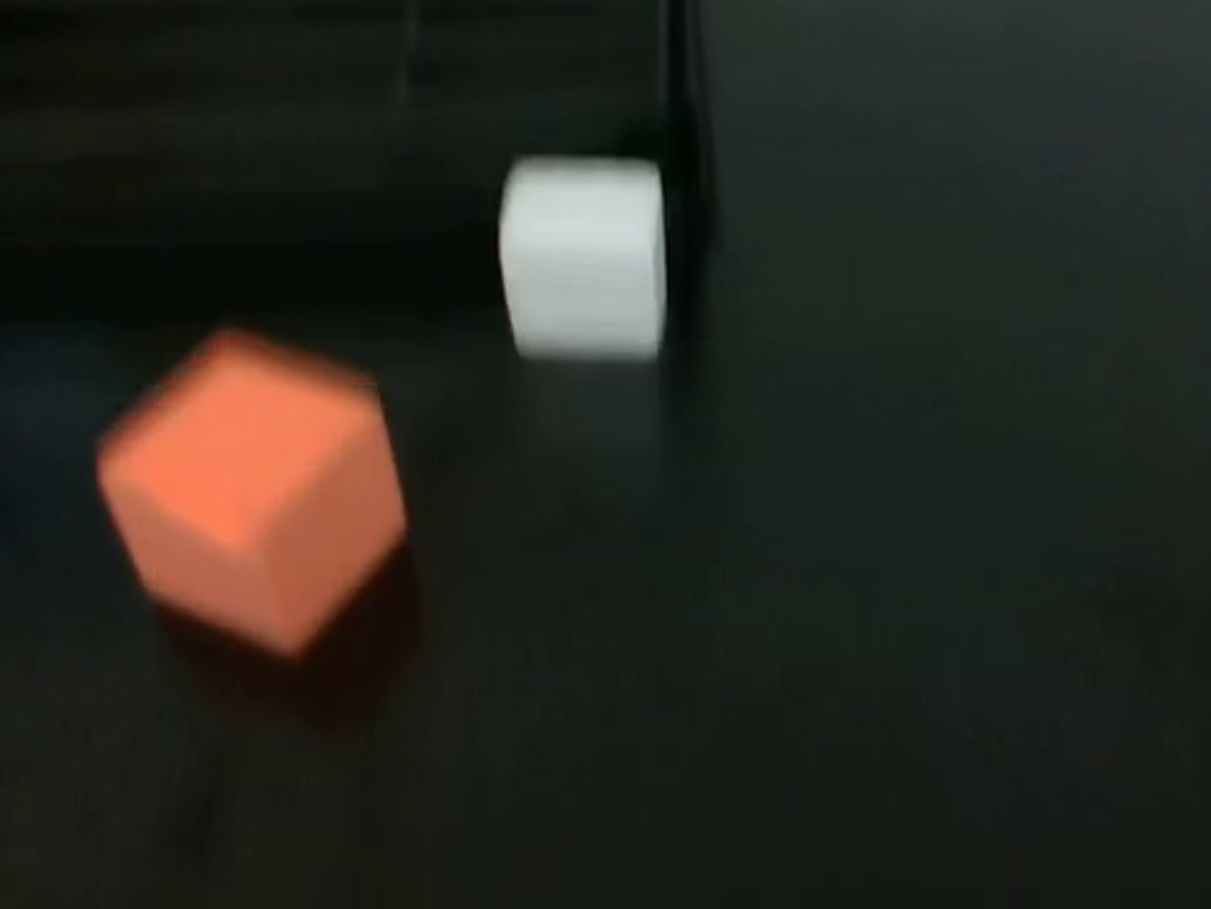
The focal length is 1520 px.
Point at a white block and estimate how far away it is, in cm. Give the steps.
Location: (580, 222)
Endpoints: (582, 159), (582, 353)
Size in pixels = 353 - 159 = 194 px
Physical size ≈ 4.8 cm
Distance = focal length · physical size / size in pixels = 1520 · 4.8 / 194 = 37.6 cm
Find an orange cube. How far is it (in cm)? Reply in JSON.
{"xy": [250, 479], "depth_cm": 28.7}
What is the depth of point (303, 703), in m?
0.290
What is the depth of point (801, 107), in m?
0.460
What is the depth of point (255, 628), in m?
0.297
